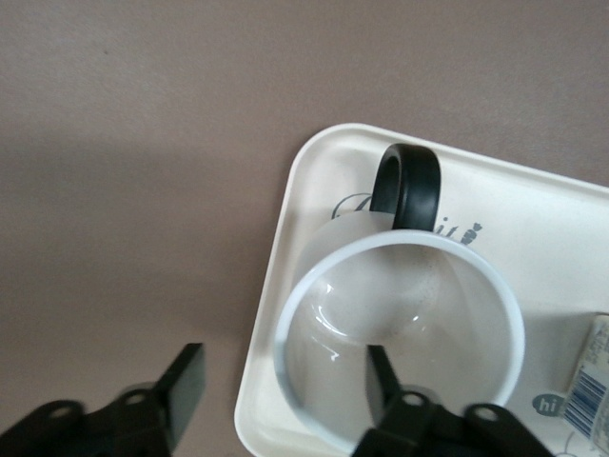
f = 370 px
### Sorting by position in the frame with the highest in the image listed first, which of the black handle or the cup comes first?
the black handle

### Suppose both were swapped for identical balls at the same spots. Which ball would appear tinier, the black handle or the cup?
the cup

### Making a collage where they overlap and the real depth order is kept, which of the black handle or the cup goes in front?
the black handle

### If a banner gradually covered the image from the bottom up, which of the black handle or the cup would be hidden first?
the cup

